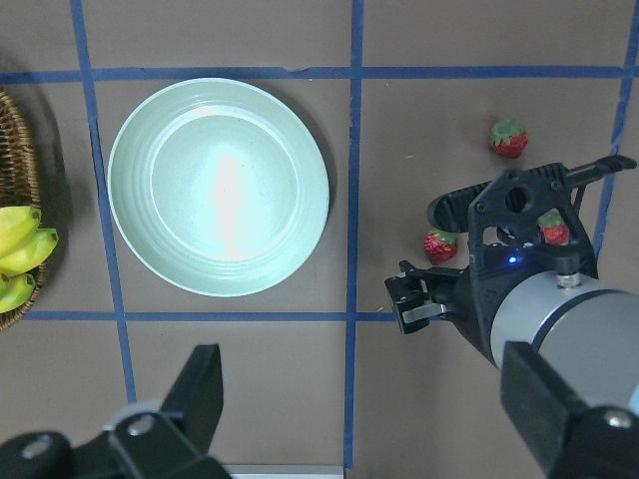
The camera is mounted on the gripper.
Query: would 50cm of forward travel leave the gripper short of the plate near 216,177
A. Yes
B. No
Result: B. No
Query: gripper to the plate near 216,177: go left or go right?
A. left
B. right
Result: A. left
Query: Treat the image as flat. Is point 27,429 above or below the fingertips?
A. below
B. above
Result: A. below
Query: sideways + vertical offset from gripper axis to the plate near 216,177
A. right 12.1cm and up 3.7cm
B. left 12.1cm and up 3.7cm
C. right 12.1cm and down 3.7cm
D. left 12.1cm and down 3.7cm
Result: B. left 12.1cm and up 3.7cm
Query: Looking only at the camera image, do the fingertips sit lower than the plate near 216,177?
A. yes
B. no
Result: A. yes
